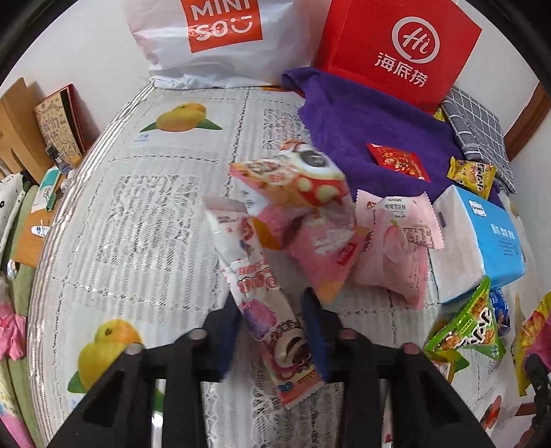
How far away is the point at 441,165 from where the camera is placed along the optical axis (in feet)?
0.816

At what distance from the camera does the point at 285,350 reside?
91 millimetres

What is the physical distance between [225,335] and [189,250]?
72 millimetres

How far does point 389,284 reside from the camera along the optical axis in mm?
125

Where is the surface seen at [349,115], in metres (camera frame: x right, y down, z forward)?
(0.100, -0.147, 0.253)

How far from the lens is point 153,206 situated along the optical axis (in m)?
0.145

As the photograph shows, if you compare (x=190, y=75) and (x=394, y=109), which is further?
(x=394, y=109)

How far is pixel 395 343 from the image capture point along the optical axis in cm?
11.9

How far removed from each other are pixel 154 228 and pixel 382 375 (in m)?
0.159

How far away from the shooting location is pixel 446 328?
11.5 centimetres

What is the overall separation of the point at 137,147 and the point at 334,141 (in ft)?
0.601

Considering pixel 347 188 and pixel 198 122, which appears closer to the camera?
pixel 347 188

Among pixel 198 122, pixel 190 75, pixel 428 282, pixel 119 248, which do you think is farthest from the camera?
pixel 190 75

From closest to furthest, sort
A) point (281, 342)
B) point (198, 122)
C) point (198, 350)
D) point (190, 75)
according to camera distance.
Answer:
point (198, 350) → point (281, 342) → point (198, 122) → point (190, 75)

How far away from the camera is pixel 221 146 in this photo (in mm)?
187

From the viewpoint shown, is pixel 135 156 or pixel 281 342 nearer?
pixel 281 342

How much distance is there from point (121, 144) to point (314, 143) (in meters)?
0.200

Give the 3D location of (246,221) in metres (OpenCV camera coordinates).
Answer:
(-0.016, -0.001, 0.114)

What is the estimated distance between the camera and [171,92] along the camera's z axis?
0.240 m

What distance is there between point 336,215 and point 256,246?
0.149 ft

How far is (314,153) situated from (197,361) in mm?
108

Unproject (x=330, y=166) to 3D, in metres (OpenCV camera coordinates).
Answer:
(0.028, -0.029, 0.105)

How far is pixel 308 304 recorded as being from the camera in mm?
101
